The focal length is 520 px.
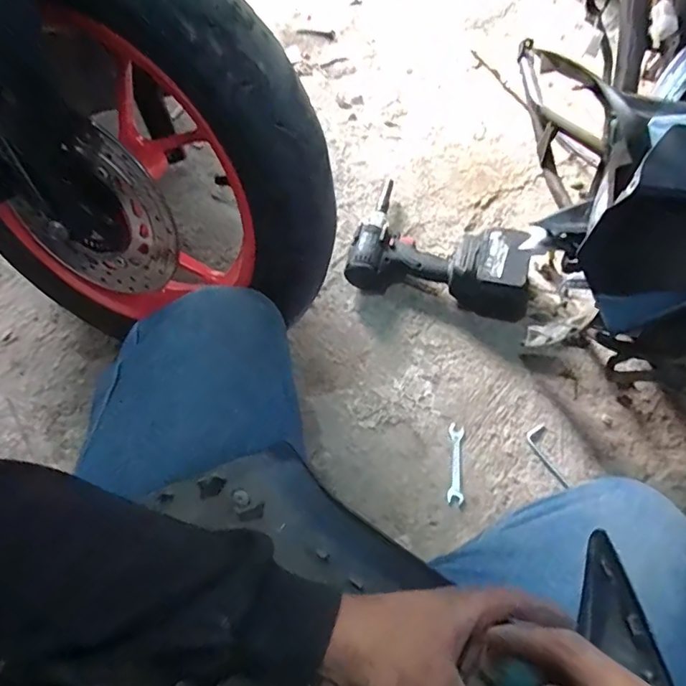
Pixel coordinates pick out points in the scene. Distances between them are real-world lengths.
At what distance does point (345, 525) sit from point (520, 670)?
5.63 inches

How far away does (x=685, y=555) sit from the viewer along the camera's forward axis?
0.421 meters

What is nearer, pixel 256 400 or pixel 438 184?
pixel 256 400

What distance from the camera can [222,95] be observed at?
1.465ft

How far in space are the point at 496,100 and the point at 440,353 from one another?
0.554 metres

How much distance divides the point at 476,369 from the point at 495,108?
0.546m

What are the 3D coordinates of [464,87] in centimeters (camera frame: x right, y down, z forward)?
(23.9, -50.2, 101.8)

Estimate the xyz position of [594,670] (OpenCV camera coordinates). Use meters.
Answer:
(0.112, 0.146, 0.231)

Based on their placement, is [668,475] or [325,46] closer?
[668,475]

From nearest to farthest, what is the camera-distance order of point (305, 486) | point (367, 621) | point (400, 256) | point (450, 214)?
point (367, 621), point (305, 486), point (400, 256), point (450, 214)

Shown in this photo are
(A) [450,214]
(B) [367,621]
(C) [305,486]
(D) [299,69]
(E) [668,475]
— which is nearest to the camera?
(B) [367,621]

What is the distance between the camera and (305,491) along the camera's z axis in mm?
374

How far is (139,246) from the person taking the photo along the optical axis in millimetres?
580

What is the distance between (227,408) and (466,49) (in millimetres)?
982

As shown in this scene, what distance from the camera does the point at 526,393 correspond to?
28.17 inches

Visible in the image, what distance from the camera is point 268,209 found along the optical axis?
1.706 ft

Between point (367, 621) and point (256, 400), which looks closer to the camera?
point (367, 621)

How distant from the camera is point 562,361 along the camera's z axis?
0.731 m

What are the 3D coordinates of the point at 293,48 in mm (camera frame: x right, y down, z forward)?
(-107, -632, 1111)

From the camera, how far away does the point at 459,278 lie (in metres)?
0.737

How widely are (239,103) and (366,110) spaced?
2.047ft

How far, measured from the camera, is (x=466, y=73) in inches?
40.90

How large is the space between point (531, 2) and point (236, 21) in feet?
3.208
